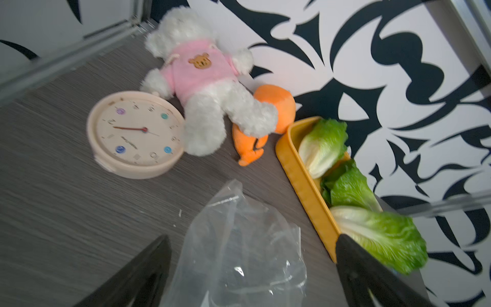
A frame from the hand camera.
[request] If the camera faces along -z, as in OpenGL, which would have the larger z coordinate, the orange plush toy or the round clock?
[reply] The round clock
[request] A gripper starting at the camera moves straight at a fixed speed. Which of the round clock or the orange plush toy takes less time to reach?
[reply] The round clock
[request] If this photo is mirrored horizontally, which side of the orange plush toy will the round clock be on, right or left?
[reply] Right
[request] If I put my fingers on the right side of the orange plush toy, from the camera's view, are they between the orange plush toy and the round clock?
[reply] No
